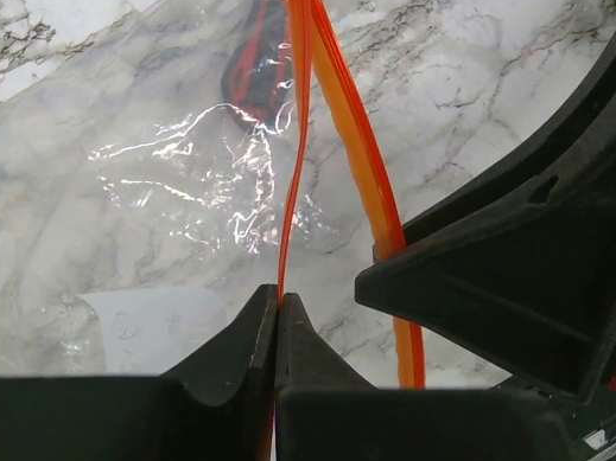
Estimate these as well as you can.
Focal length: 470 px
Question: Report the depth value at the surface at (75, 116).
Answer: Its depth is about 0.284 m.

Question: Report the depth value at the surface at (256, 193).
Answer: Its depth is about 0.302 m.

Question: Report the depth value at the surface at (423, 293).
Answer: Its depth is about 0.155 m.

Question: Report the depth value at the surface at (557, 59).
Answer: Its depth is about 0.322 m.

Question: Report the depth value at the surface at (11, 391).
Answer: Its depth is about 0.031 m.

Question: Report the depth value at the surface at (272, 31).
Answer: Its depth is about 0.295 m.

